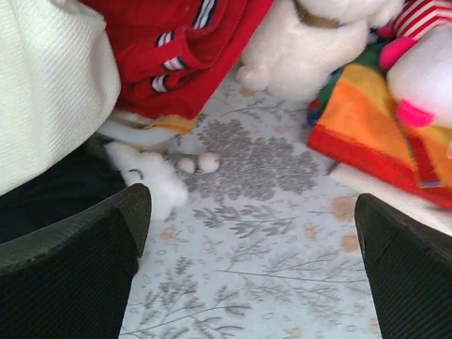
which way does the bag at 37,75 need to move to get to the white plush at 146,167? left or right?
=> right
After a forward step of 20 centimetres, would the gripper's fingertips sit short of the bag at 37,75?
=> no
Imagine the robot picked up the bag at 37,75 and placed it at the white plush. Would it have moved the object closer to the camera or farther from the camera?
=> farther
